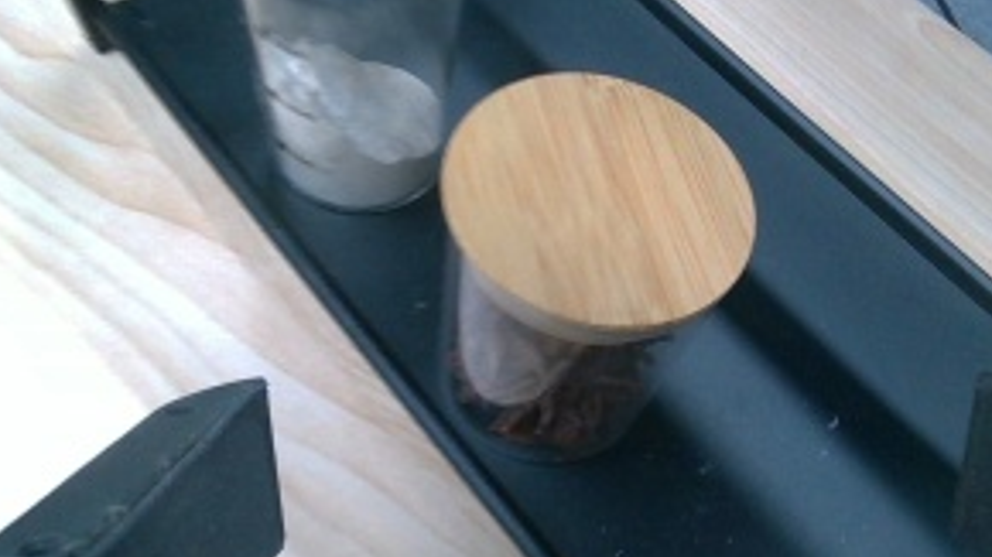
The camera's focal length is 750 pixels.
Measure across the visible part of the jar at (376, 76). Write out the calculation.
Physical span ≈ 5.2 cm
Opposite edges: (258, 76), (446, 76)
Span in the image = 446 − 258 = 188 px
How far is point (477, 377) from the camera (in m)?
0.195
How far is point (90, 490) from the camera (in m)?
0.066
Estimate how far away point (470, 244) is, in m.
0.146
